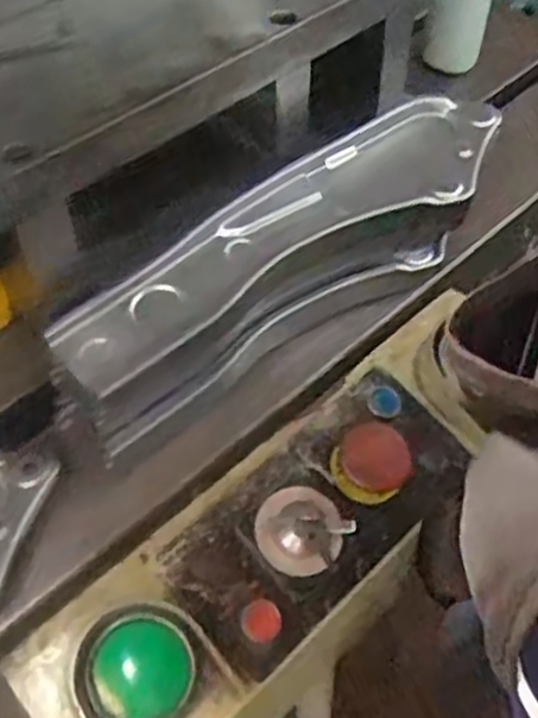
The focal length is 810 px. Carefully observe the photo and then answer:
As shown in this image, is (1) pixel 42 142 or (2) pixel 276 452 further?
(2) pixel 276 452

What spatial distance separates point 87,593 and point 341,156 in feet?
1.336

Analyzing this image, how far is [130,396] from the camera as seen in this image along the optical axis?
2.057ft

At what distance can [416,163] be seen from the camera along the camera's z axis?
27.67 inches

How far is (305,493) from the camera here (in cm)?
64.1

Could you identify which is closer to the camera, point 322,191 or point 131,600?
point 131,600

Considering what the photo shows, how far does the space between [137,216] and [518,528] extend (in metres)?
0.537

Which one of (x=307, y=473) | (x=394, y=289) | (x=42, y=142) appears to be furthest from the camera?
(x=394, y=289)

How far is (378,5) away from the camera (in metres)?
0.672

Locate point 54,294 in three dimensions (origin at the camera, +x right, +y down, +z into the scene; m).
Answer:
(-0.194, -0.059, 0.731)

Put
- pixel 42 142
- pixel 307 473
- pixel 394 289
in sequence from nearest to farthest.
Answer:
pixel 42 142 → pixel 307 473 → pixel 394 289

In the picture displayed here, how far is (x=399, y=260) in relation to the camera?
0.725 meters

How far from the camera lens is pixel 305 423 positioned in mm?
687

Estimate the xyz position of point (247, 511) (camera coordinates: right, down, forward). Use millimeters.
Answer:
(-17, 119, 641)

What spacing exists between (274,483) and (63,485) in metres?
0.165

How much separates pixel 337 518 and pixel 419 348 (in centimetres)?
17.7

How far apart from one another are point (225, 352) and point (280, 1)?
28.3 centimetres

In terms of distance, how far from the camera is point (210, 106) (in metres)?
0.604

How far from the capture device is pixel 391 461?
25.55 inches

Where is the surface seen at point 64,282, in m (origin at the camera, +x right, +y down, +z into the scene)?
(-0.184, -0.069, 0.729)

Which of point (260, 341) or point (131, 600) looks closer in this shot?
point (131, 600)

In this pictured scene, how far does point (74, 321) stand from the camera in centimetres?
59.4

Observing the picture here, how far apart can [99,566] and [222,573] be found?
0.300 ft
